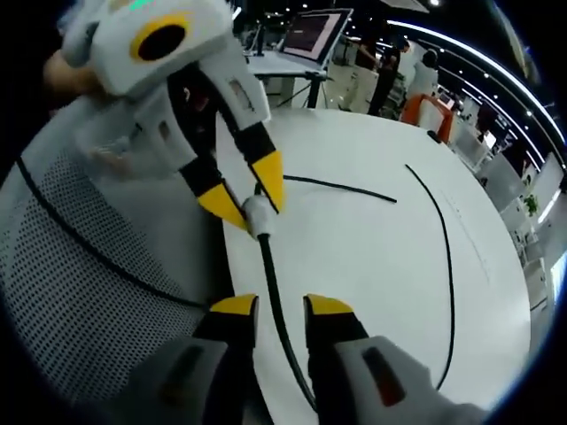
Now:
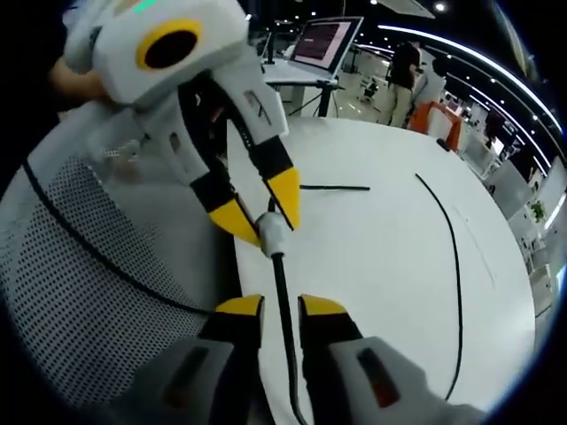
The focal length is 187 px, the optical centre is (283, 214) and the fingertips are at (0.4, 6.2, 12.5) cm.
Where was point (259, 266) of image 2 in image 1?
[249, 259]
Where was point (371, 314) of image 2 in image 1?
[366, 307]
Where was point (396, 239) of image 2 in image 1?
[386, 231]
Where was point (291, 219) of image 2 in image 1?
[275, 201]
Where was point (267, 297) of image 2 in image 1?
[260, 296]
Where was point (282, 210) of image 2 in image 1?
[266, 193]
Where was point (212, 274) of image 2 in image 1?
[203, 267]
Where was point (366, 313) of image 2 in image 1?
[361, 306]
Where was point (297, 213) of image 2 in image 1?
[281, 195]
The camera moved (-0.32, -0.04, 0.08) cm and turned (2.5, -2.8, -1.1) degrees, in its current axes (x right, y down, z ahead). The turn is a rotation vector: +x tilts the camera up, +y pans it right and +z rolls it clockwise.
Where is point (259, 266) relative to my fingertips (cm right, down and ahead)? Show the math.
Match in image 1: (249, 259)
Lens distortion: small
With the camera's turn undone = (249, 259) rotated by (-2.5, 2.8, 1.1) degrees = (257, 267)
Shift in x = 257 - 259 = -2 px, too small to triangulate
Depth by eye ≈ 23.4 cm
Right of the camera ≈ -3.1 cm
Down from the camera ≈ 6.8 cm
From the fingertips = (right, down, depth) - fingertips = (-3.1, 6.8, 23.4) - (0.4, 6.2, 12.5) = (-3.5, 0.6, 10.9) cm
Between the fingers? no
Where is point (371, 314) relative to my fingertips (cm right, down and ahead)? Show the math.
Match in image 1: (366, 307)
Lens distortion: too large to triangulate
Depth by eye ≈ 20.0 cm
Right of the camera ≈ 11.6 cm
Down from the camera ≈ 13.1 cm
From the fingertips = (right, down, depth) - fingertips = (11.6, 13.1, 20.0) - (0.4, 6.2, 12.5) = (11.2, 6.9, 7.5) cm
Between the fingers? no
